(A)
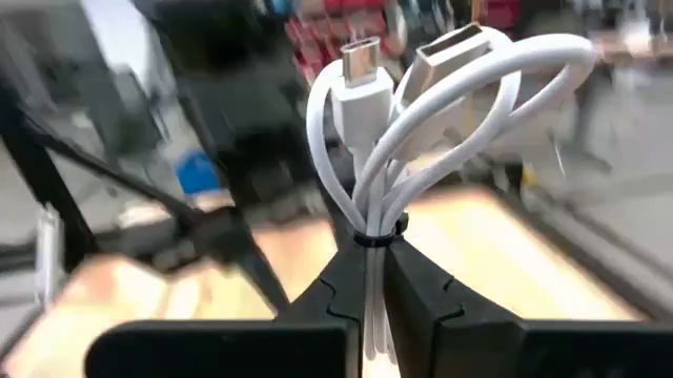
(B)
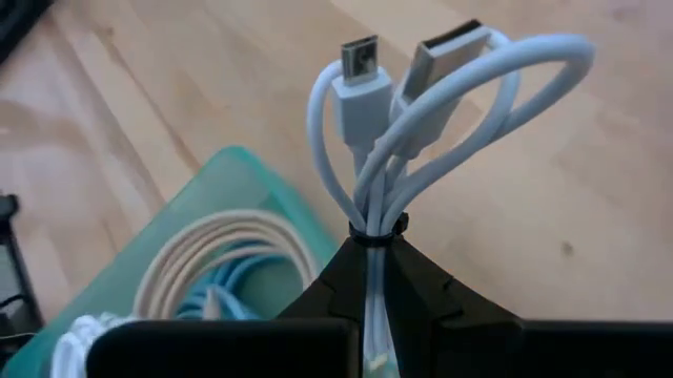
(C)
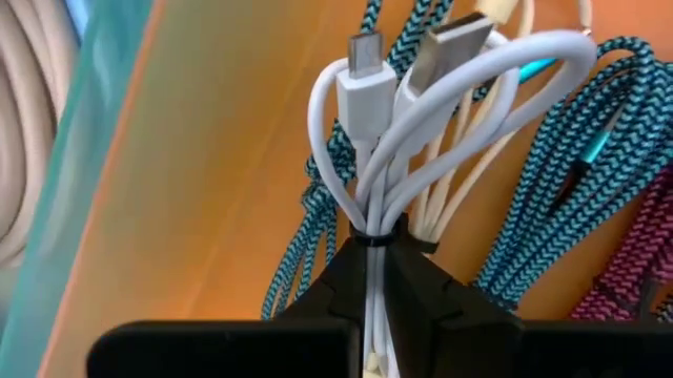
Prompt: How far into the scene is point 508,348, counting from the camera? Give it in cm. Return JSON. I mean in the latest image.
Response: {"answer_cm": 3.7}

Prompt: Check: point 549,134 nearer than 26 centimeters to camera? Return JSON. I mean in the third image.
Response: {"answer": true}

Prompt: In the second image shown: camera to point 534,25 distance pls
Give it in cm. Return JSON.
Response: {"answer_cm": 22.9}

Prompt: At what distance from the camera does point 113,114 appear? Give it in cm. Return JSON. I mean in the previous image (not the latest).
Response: {"answer_cm": 37.5}

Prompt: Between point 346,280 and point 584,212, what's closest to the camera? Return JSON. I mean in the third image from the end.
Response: {"answer": "point 346,280"}

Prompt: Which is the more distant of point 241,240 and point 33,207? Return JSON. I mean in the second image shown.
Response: {"answer": "point 33,207"}

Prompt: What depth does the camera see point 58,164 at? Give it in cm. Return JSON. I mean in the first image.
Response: {"answer_cm": 51.9}

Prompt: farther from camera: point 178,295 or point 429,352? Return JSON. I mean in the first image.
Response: {"answer": "point 178,295"}

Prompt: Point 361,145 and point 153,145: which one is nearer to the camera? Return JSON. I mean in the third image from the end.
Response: {"answer": "point 361,145"}

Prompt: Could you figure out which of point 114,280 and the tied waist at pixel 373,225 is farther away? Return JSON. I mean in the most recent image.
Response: {"answer": "point 114,280"}

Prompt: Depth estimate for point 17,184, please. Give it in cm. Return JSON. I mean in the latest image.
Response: {"answer_cm": 16.3}

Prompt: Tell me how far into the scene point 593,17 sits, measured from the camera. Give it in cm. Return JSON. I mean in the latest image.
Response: {"answer_cm": 10.1}

